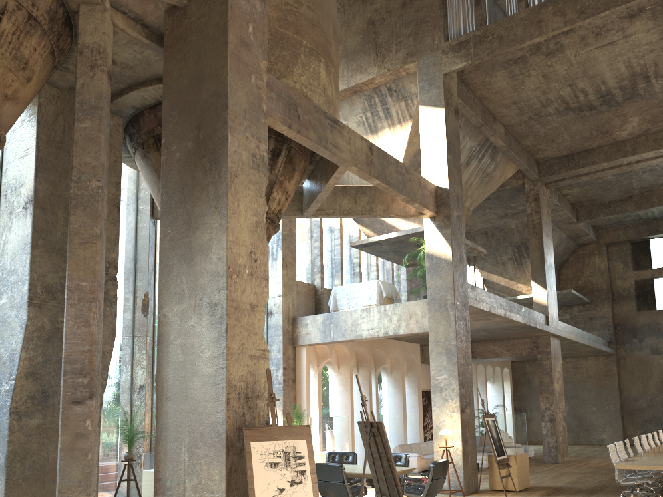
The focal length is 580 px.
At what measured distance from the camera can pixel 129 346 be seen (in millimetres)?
35794

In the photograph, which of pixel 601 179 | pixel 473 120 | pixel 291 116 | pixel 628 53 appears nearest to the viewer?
pixel 291 116

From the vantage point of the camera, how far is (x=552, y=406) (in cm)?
1706

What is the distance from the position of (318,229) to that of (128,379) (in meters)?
25.4

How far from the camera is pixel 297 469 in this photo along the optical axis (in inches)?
211

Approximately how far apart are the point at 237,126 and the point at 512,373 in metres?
23.8

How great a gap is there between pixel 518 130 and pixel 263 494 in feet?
47.1

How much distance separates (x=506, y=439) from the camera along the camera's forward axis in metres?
42.4

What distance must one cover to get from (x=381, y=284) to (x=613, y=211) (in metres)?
12.8

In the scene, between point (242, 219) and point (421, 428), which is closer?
point (242, 219)

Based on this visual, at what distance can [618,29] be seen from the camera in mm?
12786

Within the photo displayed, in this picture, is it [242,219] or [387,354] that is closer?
[242,219]

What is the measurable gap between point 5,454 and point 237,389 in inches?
156

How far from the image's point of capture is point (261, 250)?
21.0 feet

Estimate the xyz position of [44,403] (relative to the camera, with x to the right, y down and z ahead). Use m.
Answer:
(-3.97, 2.14, 7.90)

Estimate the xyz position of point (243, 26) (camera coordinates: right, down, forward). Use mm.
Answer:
(-967, -2421, 6857)

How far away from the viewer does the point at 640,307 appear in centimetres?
2483

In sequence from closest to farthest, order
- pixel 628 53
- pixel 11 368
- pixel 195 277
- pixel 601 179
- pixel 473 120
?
pixel 195 277 < pixel 11 368 < pixel 628 53 < pixel 473 120 < pixel 601 179

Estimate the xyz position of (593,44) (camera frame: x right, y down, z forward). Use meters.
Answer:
(5.63, -4.33, 13.27)

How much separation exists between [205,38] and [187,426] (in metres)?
4.24

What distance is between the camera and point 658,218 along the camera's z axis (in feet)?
81.1

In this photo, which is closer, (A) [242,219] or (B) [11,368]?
(A) [242,219]

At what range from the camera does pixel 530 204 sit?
1891 cm
